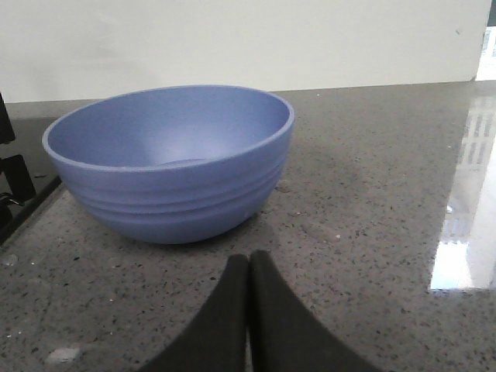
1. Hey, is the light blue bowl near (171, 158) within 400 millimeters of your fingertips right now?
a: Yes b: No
a
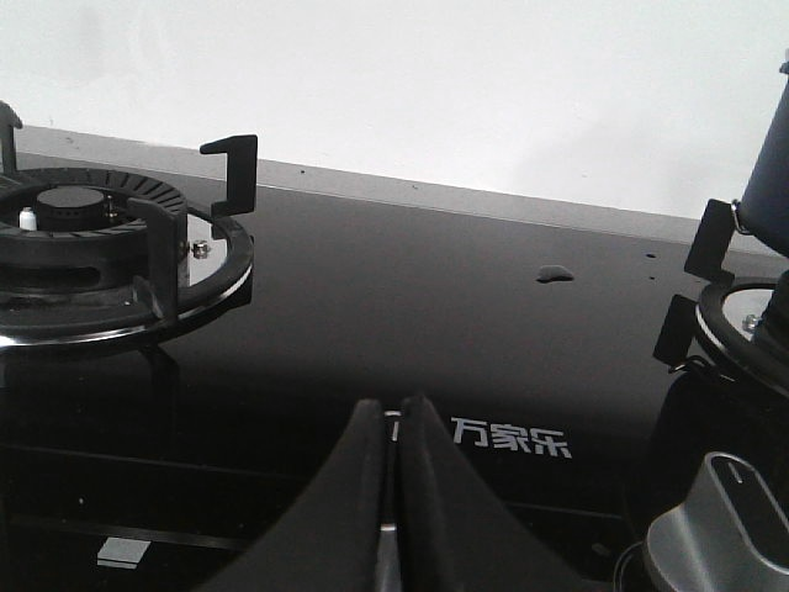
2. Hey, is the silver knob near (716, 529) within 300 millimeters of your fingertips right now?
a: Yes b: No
a
